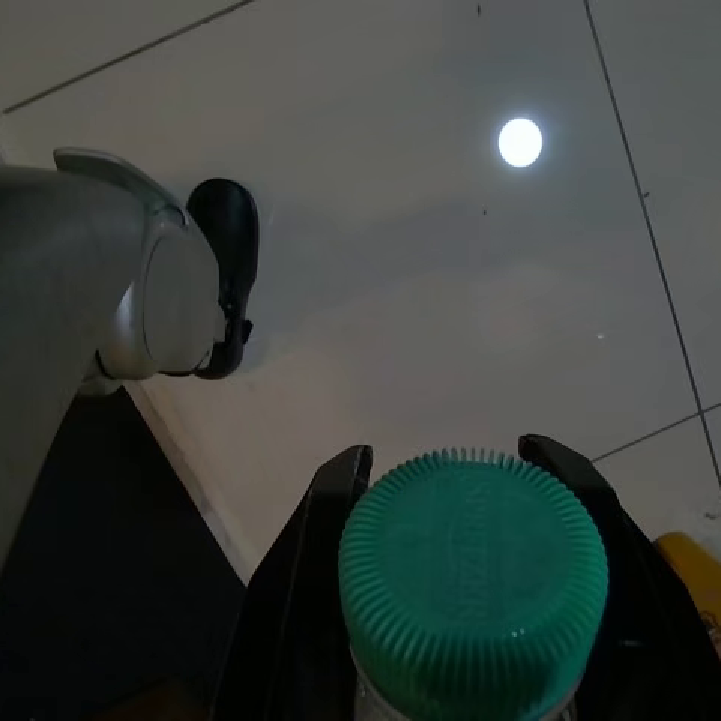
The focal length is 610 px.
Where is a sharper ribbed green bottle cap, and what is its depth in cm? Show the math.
Location: (475, 562)
Edges: (341, 585), (606, 585)
Size in pixels = 606 - 341 = 265 px
Real size ≈ 2.9 cm
Depth = focal length * real size / size in pixels = 610 * 2.9 / 265 = 6.7 cm
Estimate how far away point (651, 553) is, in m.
0.079
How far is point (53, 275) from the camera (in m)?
0.164
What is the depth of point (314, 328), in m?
0.624
